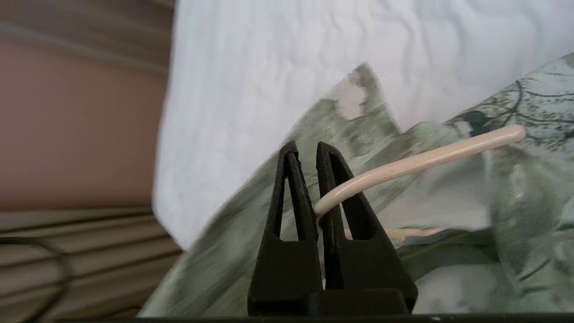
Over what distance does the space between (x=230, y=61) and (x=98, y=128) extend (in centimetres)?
89.1

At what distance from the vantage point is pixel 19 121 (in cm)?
102.7

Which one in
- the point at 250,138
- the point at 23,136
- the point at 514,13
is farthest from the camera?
the point at 23,136

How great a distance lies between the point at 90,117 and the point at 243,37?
3.047 ft

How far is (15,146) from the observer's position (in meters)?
1.039

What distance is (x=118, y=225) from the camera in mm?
1272

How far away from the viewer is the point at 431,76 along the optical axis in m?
0.290

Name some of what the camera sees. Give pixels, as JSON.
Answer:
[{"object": "cream hanger", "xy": [417, 163]}]

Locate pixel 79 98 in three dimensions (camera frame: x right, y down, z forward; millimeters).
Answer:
(-807, -250, 1110)

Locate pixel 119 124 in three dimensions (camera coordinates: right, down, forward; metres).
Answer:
(-0.716, -0.159, 1.219)

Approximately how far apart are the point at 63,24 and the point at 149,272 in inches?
40.18

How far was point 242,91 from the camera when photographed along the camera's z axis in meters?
0.554

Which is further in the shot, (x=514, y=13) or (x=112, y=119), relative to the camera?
(x=112, y=119)

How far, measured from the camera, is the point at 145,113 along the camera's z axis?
1.268 meters

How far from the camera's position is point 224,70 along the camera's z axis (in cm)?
59.6

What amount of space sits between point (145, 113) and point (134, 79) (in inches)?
5.96

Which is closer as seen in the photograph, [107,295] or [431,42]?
[431,42]

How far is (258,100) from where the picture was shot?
0.520 metres
